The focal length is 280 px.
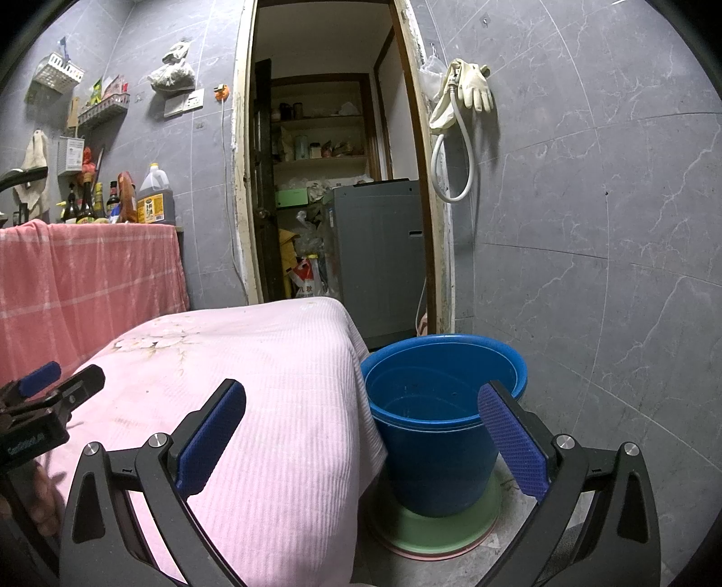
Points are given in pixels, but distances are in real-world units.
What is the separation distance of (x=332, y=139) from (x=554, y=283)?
6.689ft

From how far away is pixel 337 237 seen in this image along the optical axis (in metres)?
1.280

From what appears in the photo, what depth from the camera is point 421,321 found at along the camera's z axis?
4.654 ft

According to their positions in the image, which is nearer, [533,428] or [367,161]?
[533,428]

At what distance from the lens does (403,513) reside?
397mm

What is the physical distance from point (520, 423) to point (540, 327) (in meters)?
0.768

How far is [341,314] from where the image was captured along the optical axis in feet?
1.605

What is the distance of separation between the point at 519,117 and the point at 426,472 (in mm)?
893

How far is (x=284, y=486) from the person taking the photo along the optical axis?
154mm

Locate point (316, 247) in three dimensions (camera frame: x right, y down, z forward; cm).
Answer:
(-29.2, -38.2, 191.0)

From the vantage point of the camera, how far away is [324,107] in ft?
6.305

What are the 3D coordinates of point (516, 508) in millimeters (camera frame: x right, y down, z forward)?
(329, 429, 384)

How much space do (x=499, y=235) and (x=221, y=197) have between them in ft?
3.132

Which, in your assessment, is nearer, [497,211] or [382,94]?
[497,211]

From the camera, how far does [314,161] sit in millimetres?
2019

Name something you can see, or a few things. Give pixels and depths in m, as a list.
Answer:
- blue bucket [432,452]: 0.308 m

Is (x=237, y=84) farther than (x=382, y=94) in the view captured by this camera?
No

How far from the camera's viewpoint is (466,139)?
0.776 metres
